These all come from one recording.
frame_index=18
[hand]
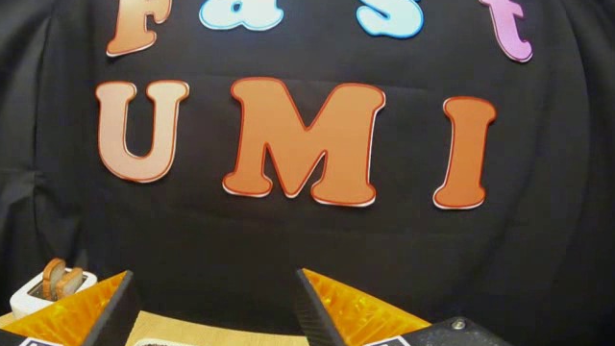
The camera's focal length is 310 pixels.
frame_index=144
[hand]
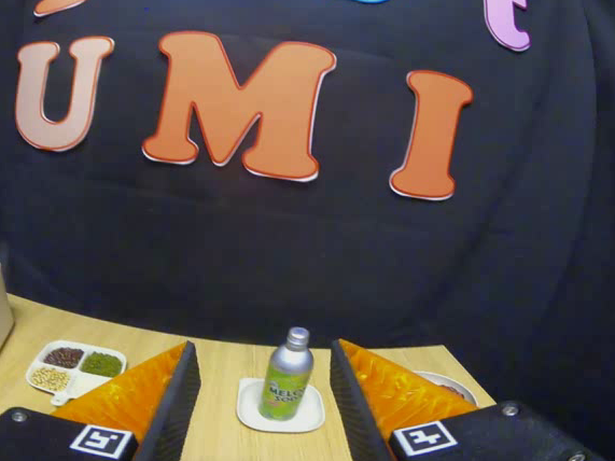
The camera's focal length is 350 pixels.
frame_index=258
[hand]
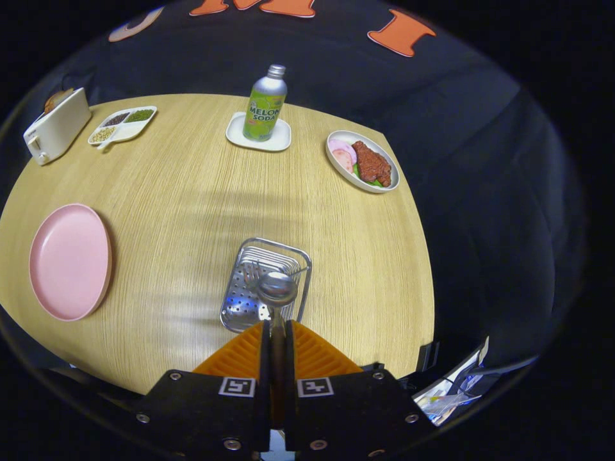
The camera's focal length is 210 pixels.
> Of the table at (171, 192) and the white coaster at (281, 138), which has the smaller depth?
The table is the nearer one.
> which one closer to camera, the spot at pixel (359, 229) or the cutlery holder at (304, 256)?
I'd say the cutlery holder at (304, 256).
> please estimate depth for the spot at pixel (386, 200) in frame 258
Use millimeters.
Close to 441 millimetres.
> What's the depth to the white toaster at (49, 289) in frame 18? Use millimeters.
Looks like 360 millimetres.
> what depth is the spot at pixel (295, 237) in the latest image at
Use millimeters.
Maybe 326 millimetres.
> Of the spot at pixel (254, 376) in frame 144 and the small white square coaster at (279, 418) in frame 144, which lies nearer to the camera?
The small white square coaster at (279, 418) in frame 144 is nearer the lens.
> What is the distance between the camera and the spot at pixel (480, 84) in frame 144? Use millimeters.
Depth: 663 millimetres.
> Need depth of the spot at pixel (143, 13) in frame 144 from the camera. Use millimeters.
The spot at pixel (143, 13) in frame 144 sits about 579 millimetres away.
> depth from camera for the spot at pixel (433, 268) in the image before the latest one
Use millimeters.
Roughly 780 millimetres from the viewpoint.
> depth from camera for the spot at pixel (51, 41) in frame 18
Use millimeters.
That's 719 millimetres.
